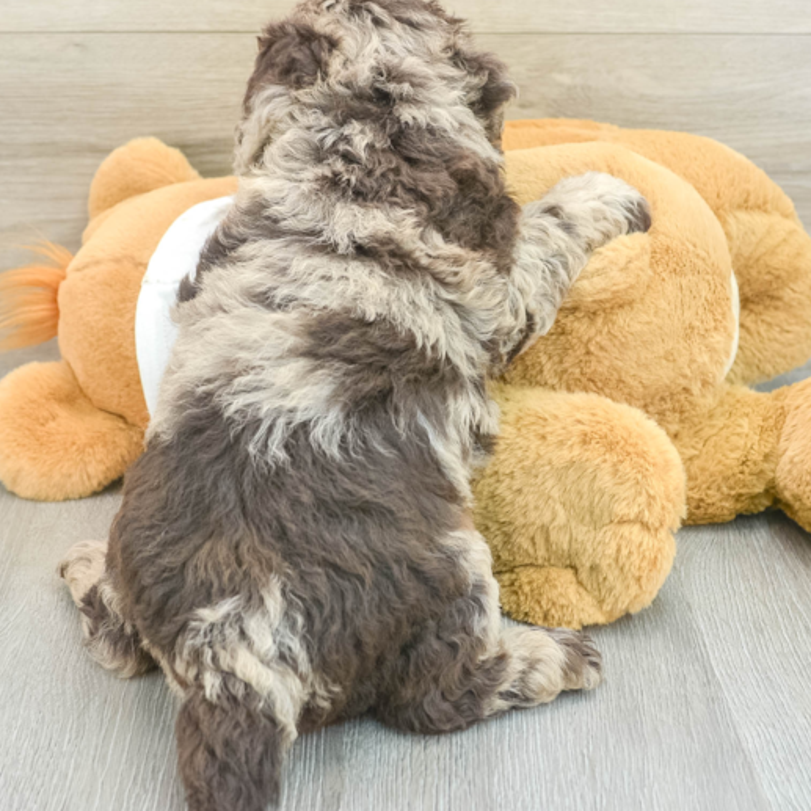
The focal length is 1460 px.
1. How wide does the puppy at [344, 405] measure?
5 inches
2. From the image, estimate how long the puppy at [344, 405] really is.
14 inches
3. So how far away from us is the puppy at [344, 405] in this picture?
24 inches
